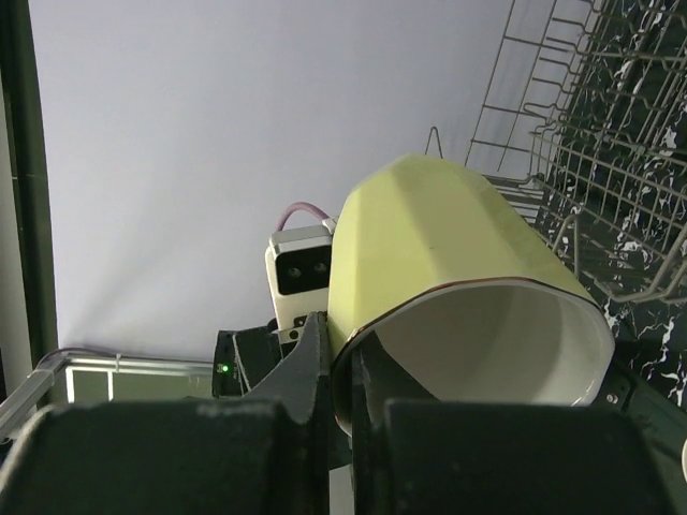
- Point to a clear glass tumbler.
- This photo doesn't show any clear glass tumbler.
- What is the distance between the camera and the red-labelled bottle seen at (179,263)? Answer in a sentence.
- There isn't a red-labelled bottle in this view.
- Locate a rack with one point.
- (586,204)
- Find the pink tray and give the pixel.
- I'd need a view that shows the pink tray, and this one doesn't.
